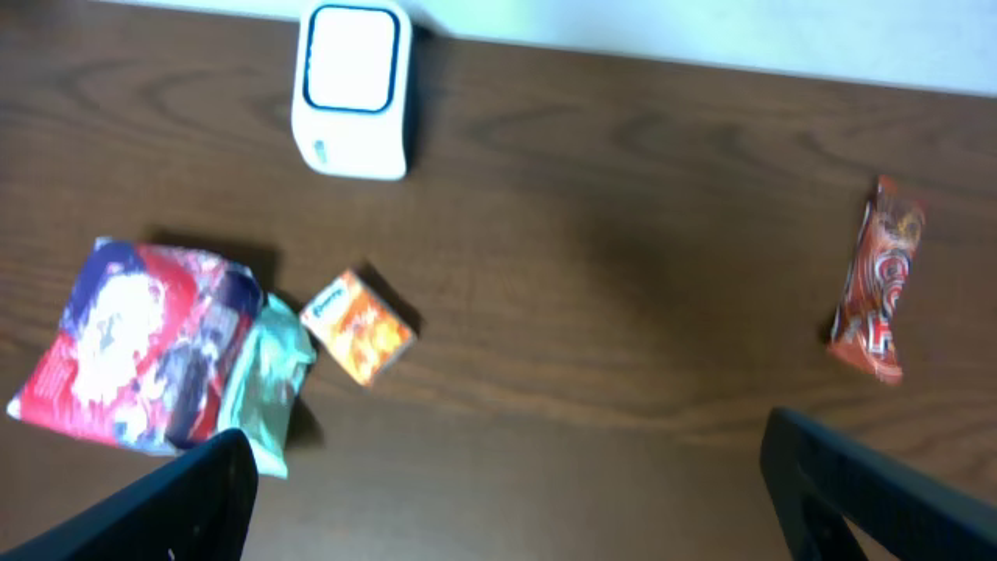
1. From the camera's spot, on which side of the orange foil-wrapped snack bar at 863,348 should I tell someone to look for the packet at 122,388, right or left?
Left
2. If a robot wrongly reported which side of the packet at 122,388 the orange foil-wrapped snack bar is on, what did it report, left or right?
Left
